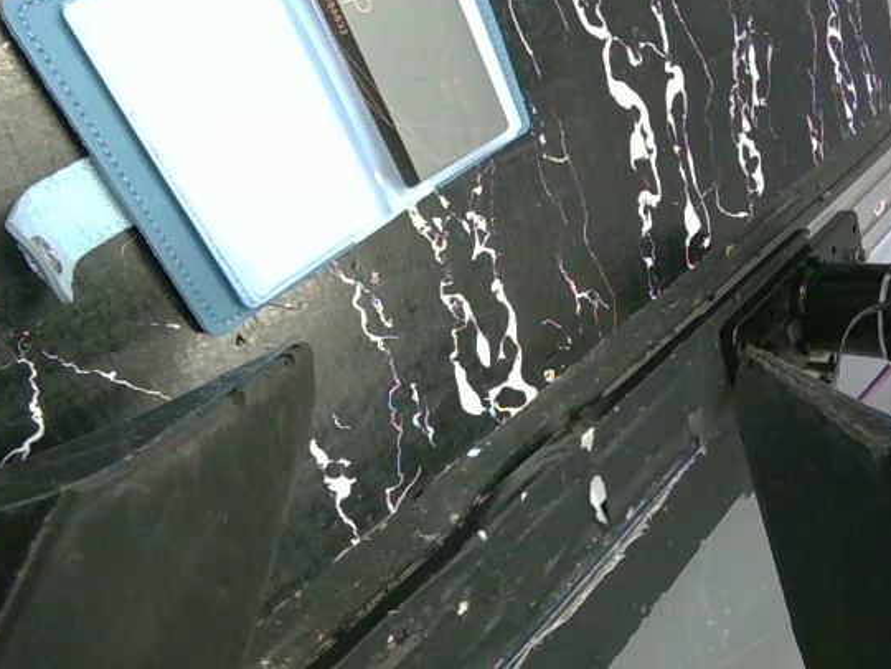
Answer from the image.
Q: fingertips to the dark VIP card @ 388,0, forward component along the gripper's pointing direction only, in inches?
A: 5.9 inches.
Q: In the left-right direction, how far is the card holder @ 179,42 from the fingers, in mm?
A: Left: 98 millimeters.
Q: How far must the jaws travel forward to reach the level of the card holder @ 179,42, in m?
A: 0.098 meters.
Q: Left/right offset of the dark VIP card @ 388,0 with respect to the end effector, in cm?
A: Left: 4.8 centimeters.
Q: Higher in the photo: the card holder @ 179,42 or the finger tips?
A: The card holder @ 179,42.
